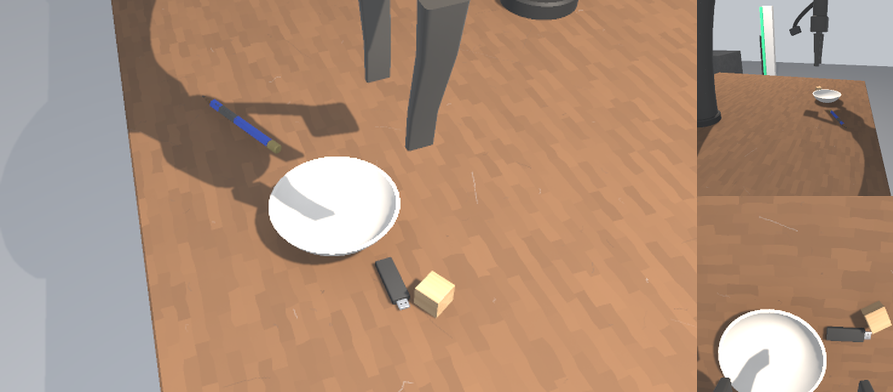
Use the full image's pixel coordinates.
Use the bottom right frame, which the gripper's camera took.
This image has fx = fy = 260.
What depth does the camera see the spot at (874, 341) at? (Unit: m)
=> Approx. 0.249 m
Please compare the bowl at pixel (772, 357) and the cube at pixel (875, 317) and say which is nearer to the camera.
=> The cube
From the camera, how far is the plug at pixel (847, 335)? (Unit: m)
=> Approx. 0.242 m
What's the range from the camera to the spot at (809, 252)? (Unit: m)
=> Approx. 0.230 m
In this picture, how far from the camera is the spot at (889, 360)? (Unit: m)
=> Approx. 0.253 m
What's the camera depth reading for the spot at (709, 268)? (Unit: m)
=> Approx. 0.239 m
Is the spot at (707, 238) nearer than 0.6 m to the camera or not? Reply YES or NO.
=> YES
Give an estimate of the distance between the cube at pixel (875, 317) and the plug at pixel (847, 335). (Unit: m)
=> Approx. 0.036 m
